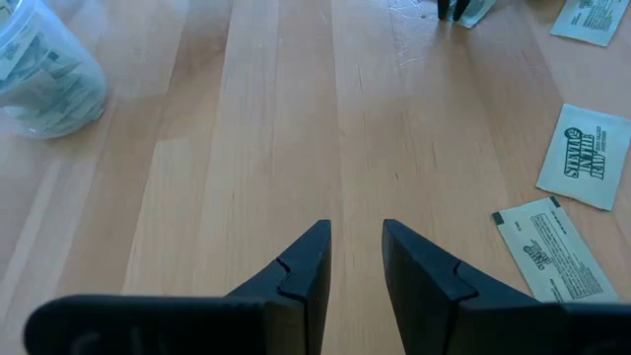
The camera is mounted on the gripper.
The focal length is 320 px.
**From this vantage point, how far off is the spot at pixel (x=360, y=120)?**
~21.7cm

**From this vantage point, how far off is the spot at pixel (x=40, y=138)?**
~25.6cm

**How do the spot at pixel (x=393, y=55) and the spot at pixel (x=238, y=284) compare, which is closer to the camera?**
The spot at pixel (x=238, y=284)

**What distance separates the spot at pixel (x=298, y=14) from the camera?**
~27.6cm

**Please report the distance between the lens and the spot at pixel (x=411, y=256).**
~7.5cm

